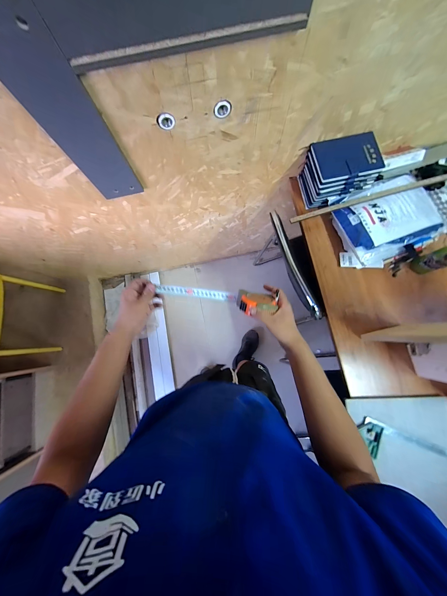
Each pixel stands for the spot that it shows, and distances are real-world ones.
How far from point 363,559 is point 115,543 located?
200mm

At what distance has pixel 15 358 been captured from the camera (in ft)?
3.578

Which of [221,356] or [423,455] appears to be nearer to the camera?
[423,455]

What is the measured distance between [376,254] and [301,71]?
56.0 cm

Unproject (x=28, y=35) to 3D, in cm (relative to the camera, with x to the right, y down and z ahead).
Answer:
(-32.7, -44.0, 37.1)

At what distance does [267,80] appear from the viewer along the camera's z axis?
1.701 feet

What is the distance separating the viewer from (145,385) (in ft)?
4.458

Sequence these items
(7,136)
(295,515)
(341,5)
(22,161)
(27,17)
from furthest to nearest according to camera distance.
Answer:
1. (22,161)
2. (7,136)
3. (341,5)
4. (27,17)
5. (295,515)

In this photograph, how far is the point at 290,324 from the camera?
1.535ft

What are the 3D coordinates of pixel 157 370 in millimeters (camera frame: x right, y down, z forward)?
(-415, 453, 1385)

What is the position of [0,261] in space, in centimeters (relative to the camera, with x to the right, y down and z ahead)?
(-106.9, -17.4, 106.0)

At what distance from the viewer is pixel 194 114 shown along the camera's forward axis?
56.3 centimetres

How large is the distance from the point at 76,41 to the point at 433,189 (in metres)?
1.142

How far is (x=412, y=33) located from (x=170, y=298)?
1361 mm

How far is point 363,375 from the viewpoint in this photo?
2.423 feet

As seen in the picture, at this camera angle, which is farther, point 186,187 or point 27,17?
point 186,187

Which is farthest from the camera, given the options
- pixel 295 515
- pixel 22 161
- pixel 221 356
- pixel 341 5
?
pixel 221 356

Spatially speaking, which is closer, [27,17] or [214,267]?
[27,17]

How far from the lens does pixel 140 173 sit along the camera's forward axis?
0.709 metres

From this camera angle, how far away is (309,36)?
1.491ft

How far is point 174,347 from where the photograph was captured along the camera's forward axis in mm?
1429

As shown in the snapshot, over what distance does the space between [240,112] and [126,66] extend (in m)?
0.279

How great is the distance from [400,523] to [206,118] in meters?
0.837
